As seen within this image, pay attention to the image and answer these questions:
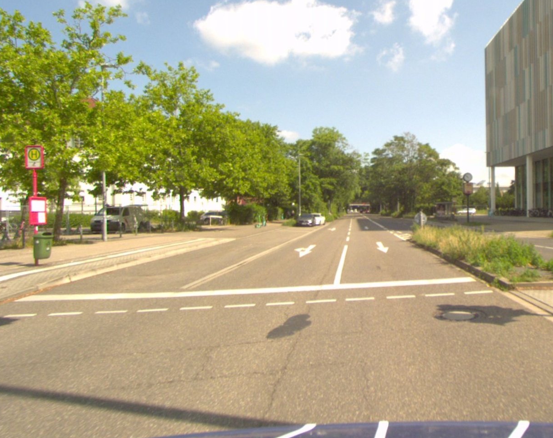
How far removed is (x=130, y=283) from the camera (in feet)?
38.9

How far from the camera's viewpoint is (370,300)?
24.3 ft

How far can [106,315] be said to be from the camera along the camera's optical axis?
27.9ft

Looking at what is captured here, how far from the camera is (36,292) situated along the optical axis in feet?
34.7

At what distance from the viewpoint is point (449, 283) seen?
28.0 feet

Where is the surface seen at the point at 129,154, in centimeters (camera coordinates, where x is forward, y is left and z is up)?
(1965, 574, 272)

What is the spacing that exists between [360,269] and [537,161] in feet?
184

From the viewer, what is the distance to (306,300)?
8131 millimetres

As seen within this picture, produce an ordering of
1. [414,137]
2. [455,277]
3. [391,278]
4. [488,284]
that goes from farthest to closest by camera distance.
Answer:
[414,137], [391,278], [455,277], [488,284]

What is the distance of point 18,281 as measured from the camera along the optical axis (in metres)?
11.6

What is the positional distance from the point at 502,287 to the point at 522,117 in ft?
169

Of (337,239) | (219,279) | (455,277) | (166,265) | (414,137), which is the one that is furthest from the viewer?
(414,137)

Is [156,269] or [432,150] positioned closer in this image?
[156,269]

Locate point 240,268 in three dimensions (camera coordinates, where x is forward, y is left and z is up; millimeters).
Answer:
(13841, 918, -1557)

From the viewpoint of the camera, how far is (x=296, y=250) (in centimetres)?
1891

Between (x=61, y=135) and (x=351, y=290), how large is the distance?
15.0m

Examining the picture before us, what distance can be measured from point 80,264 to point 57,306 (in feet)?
17.0

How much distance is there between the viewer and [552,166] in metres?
48.6

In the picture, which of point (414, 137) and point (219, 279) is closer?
point (219, 279)

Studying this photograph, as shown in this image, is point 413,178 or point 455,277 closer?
point 455,277

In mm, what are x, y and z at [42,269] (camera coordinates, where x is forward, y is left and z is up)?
(13728, 6158, -1390)

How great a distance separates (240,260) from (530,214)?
150ft

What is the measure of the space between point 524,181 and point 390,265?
2320 inches
